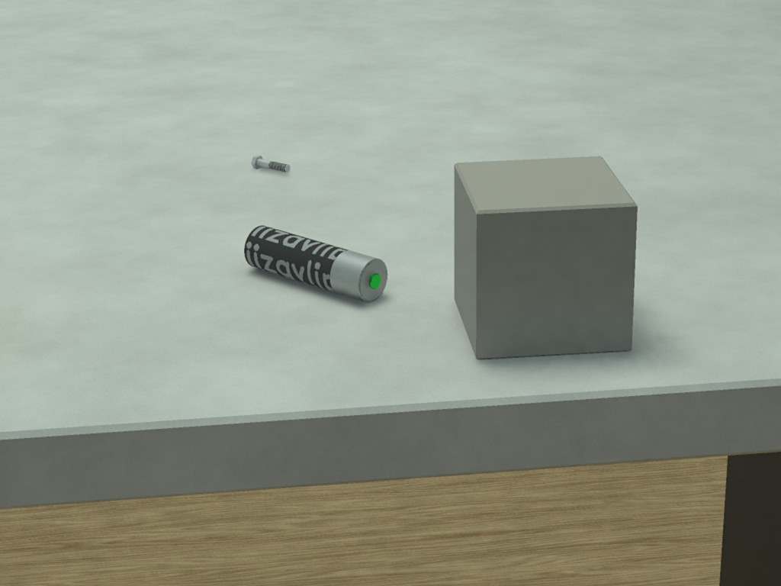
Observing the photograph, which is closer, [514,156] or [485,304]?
[485,304]

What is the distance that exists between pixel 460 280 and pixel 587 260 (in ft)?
0.206

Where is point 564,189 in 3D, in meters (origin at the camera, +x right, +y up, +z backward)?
(0.065, 0.039, -0.645)

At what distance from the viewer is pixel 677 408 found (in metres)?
0.625

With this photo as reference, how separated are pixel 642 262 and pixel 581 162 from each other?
8.0 centimetres

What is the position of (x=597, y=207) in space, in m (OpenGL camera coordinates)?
(0.075, 0.031, -0.628)

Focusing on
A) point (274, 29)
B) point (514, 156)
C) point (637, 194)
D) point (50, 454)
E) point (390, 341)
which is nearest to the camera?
point (50, 454)

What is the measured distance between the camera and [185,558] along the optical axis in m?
2.359

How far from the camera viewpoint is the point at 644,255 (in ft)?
2.447

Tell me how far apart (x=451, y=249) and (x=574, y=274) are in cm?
12.7

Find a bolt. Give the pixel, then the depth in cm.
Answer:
(268, 164), 86.2 cm

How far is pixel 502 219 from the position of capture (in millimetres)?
626

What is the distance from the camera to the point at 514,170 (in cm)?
66.7

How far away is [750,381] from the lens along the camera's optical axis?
0.627 m

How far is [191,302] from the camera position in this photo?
704 mm

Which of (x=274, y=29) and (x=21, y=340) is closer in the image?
(x=21, y=340)

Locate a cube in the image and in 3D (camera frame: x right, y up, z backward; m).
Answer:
[544, 257], at (0.056, 0.013, -0.633)

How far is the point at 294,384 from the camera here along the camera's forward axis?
0.629 m

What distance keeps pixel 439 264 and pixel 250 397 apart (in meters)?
0.149
